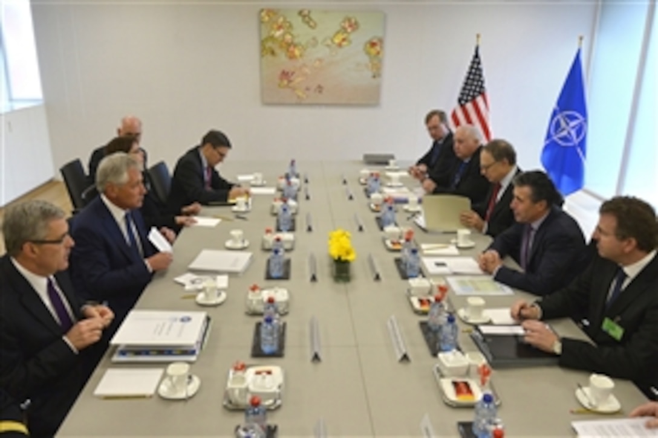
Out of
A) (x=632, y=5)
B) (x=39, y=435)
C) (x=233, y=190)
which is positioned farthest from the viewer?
(x=632, y=5)

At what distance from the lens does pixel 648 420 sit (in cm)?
165

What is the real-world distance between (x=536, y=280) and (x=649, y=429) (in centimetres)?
98

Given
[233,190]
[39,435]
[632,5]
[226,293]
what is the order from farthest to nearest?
1. [632,5]
2. [233,190]
3. [226,293]
4. [39,435]

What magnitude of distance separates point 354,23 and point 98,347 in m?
5.32

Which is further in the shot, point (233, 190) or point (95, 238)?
point (233, 190)

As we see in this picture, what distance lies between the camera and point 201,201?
156 inches

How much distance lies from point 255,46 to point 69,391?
5360 millimetres

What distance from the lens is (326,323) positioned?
2.22 metres

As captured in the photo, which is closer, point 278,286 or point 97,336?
point 97,336

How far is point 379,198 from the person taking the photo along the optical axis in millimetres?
3908

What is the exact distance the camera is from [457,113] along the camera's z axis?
21.7 feet

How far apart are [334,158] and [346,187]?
274cm

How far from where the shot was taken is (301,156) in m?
7.14

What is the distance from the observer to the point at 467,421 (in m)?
1.65

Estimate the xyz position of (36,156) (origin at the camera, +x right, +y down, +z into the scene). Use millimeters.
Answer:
(-3575, -762, 6637)

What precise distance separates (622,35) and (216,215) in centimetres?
551

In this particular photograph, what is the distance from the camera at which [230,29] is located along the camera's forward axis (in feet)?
21.7

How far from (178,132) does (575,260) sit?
548cm

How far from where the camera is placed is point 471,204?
13.6 ft

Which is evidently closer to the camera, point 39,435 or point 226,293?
point 39,435

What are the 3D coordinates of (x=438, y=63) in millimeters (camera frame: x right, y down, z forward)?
(1400, -1989, 6922)

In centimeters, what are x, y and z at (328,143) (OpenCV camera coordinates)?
(-1, -99, 713)
